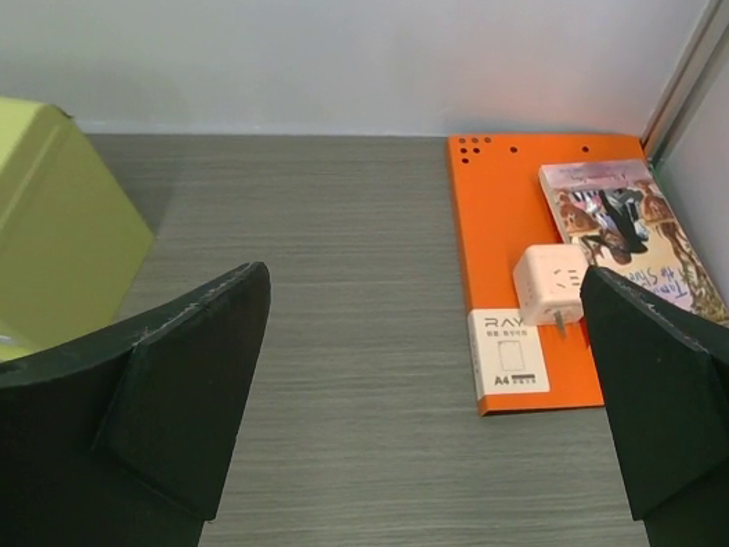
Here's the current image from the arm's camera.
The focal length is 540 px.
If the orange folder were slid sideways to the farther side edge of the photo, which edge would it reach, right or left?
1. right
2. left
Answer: 2
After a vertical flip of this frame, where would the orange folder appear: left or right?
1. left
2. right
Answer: 2
